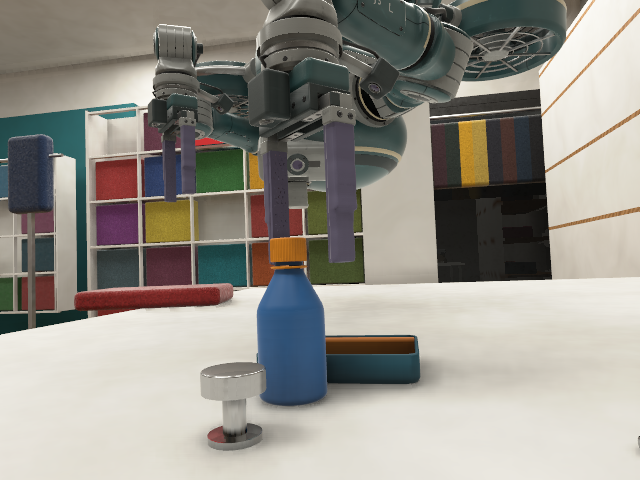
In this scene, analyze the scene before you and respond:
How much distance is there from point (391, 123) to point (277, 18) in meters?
0.516

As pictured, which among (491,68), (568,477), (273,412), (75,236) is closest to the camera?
(568,477)

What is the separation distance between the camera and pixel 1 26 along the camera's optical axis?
5650mm

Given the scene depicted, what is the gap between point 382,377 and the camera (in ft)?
1.219

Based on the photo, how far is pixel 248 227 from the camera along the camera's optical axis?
15.824 ft

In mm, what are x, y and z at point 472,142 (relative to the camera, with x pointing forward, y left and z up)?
(4655, -1553, 993)

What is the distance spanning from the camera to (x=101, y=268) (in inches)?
190.77

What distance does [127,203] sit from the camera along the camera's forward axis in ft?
16.744

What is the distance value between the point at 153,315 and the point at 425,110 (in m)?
1.526

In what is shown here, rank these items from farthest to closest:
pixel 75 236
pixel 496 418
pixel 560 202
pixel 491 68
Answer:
pixel 75 236
pixel 560 202
pixel 491 68
pixel 496 418

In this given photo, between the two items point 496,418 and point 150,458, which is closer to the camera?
point 150,458

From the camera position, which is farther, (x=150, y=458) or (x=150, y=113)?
(x=150, y=113)

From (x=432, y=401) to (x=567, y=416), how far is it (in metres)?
0.085

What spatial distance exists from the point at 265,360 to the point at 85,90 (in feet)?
24.815

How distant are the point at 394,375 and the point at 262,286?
14.640 ft

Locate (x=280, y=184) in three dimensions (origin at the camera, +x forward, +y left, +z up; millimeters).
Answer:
(402, 35, 49)

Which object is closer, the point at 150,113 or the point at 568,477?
the point at 568,477

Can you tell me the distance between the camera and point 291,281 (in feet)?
1.110

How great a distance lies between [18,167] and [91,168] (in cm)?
142.5

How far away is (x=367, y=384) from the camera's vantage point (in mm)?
377

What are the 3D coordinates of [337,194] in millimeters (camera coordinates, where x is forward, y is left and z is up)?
(318, -12, 32)

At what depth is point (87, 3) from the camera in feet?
17.181

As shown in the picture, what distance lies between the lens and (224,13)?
5.554 meters
